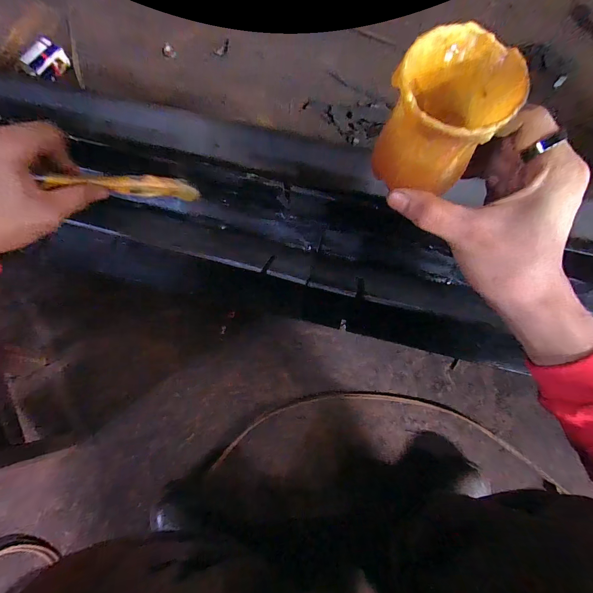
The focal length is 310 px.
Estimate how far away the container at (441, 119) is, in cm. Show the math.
Edges: (498, 39), (377, 178)
True span across the line of sight ≈ 10.5 cm
Apparent span = √((498 − 377)² + (178 − 39)²) = 184 px
Depth = focal length × true span ÷ apparent span = 310 × 10.5 ÷ 184 = 17.7 cm
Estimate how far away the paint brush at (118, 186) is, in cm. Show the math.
Edges: (36, 177), (197, 190)
True span across the line of sight ≈ 16.0 cm
Apparent span = √((197 − 36)² + (190 − 177)²) = 162 px
Depth = focal length × true span ÷ apparent span = 310 × 16.0 ÷ 162 = 30.6 cm
